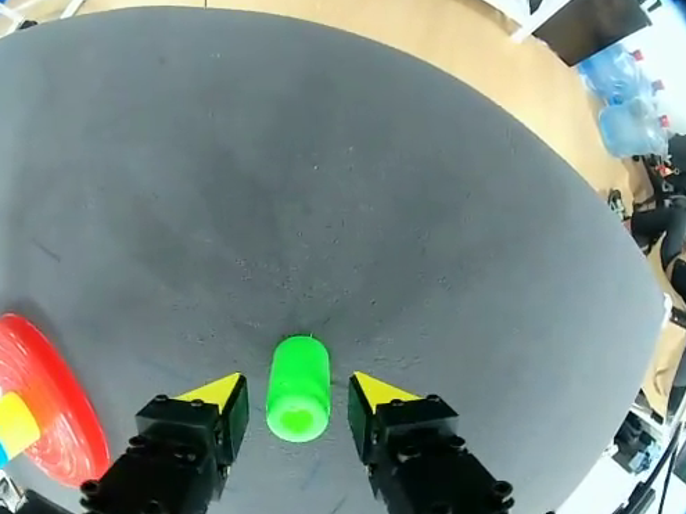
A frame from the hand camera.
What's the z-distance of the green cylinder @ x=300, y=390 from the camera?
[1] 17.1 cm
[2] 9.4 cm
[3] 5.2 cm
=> [2]
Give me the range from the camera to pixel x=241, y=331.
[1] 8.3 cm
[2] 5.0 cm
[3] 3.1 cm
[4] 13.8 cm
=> [4]
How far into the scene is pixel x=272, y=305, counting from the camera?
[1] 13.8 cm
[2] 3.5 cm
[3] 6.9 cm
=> [1]
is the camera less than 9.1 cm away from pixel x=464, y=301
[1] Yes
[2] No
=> [2]
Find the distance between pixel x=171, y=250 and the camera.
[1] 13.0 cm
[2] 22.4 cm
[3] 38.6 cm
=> [1]
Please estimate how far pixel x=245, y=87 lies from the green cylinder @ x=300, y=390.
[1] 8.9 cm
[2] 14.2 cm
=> [2]
